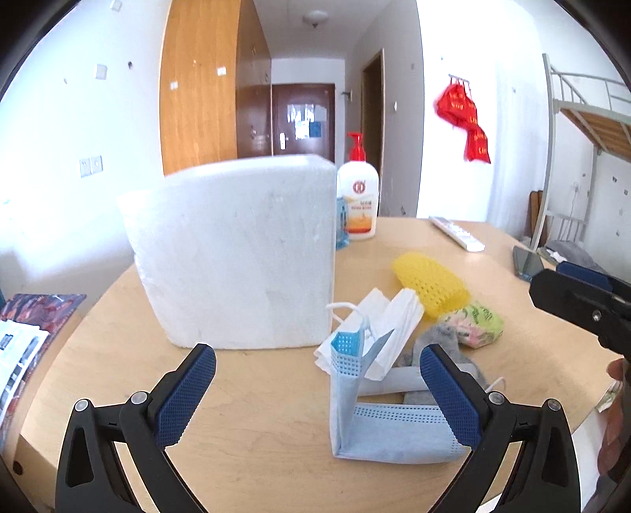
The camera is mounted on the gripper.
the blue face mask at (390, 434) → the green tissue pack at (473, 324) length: 16 centimetres
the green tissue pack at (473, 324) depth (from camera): 22 centimetres
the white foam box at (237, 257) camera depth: 17 centimetres
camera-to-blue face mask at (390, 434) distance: 13 centimetres
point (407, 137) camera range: 159 centimetres
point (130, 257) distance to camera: 110 centimetres
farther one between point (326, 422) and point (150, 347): Point (150, 347)
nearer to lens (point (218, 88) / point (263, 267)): Point (263, 267)
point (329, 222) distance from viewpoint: 16 centimetres
